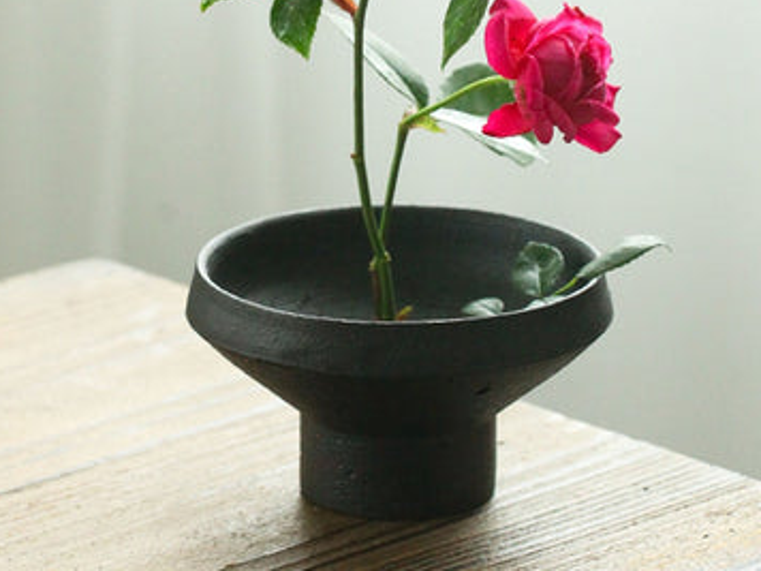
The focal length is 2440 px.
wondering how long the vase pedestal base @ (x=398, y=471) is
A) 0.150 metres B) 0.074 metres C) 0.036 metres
B
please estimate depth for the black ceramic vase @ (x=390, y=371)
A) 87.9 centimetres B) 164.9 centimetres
A
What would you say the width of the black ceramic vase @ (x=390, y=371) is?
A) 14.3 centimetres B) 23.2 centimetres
A
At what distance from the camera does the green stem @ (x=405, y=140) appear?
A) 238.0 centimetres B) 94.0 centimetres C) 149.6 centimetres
B
